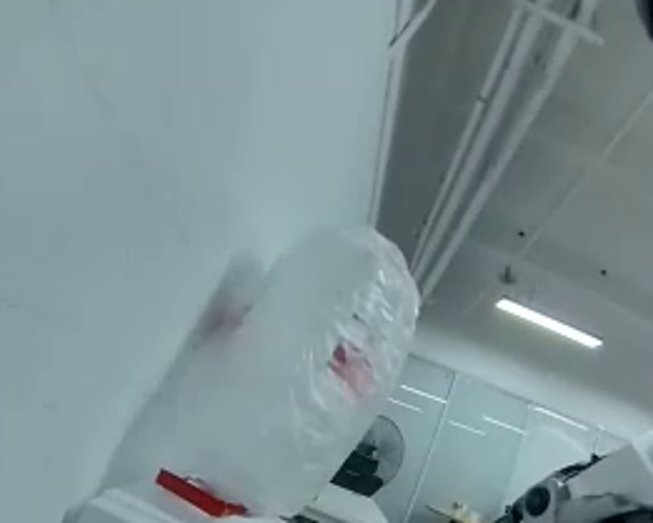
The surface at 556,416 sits 385 centimetres from the camera.
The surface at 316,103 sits 74 centimetres from the camera.
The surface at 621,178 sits 262 centimetres from the camera.
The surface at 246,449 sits 41 centimetres from the camera.
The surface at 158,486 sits 38 centimetres from the camera.
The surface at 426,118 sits 258 centimetres from the camera.
